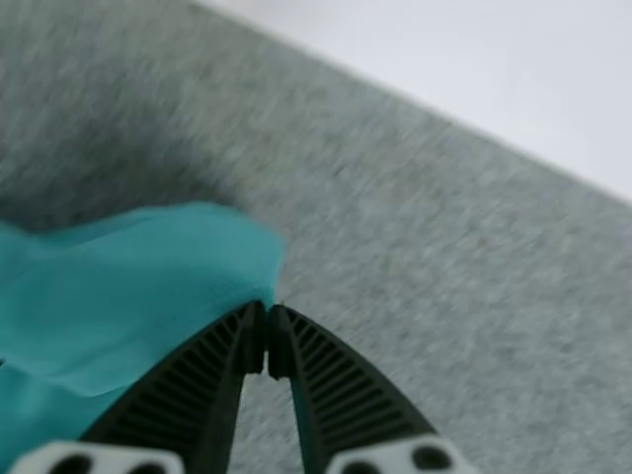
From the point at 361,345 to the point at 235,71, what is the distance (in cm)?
22.2

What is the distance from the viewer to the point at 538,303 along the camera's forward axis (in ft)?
1.05

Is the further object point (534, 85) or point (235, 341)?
point (534, 85)

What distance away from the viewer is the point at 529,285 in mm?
322

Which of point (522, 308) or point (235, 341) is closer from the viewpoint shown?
point (235, 341)

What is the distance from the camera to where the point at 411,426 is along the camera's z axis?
84mm

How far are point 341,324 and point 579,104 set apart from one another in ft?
0.79

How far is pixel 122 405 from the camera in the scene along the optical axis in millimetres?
87

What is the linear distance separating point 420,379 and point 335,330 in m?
0.06

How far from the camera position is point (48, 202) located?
28.7 centimetres

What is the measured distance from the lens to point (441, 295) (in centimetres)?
30.9

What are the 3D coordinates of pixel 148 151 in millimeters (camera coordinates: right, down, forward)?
(-110, -55, 309)

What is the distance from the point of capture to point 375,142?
1.119 feet

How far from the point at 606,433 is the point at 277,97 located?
1.072 ft

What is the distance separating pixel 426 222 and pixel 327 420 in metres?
0.25

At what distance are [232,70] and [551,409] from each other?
0.33 m

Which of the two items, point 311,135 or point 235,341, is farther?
point 311,135

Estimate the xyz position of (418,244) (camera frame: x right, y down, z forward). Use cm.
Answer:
(7.7, 0.9, 31.8)

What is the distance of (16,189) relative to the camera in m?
0.29

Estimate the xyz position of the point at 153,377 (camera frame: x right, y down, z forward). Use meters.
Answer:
(-0.032, 0.030, 0.094)

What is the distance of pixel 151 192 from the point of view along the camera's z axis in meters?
0.30
